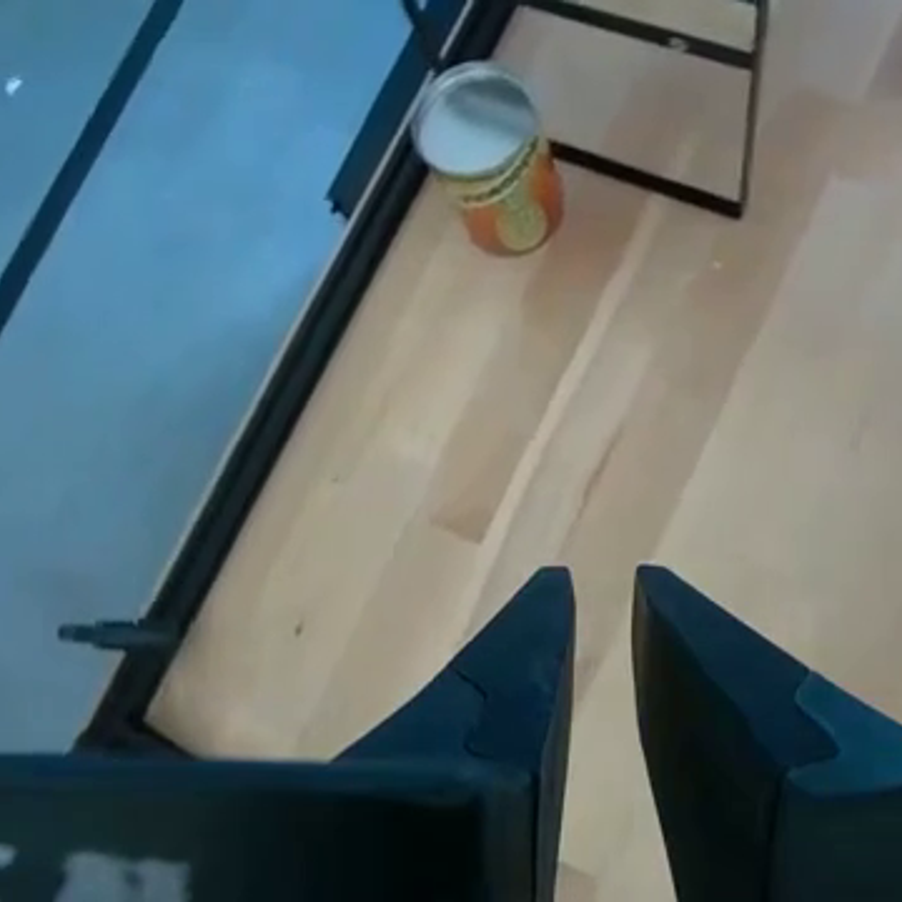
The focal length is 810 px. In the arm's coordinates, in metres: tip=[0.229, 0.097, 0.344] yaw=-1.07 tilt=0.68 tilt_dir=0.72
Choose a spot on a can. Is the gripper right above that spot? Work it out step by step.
Can: at (477, 124)
Spot straight below the gripper: (655, 689)
Gap right in the picture ≈ -0.076 m
Gap up in the picture ≈ 0.289 m
Picture right, in the arm's axes = (cos(yaw), sin(yaw)) = (cos(-1.07), sin(-1.07)) = (0.480, -0.877)
Picture up, in the arm's axes = (-sin(yaw), cos(yaw)) = (0.877, 0.480)
Move = gap right * picture right + gap up * picture up = -0.076 * (0.480, -0.877) + 0.289 * (0.877, 0.480) = (0.217, 0.205) m
Goal = tip + move = (0.229, 0.097) + (0.217, 0.205) = (0.446, 0.302) m
Length of the move = sqrt(0.217^2 + 0.205^2) = 0.299 m
Lined up (within 0.02 m)? 0.299 >= 0.02, so no
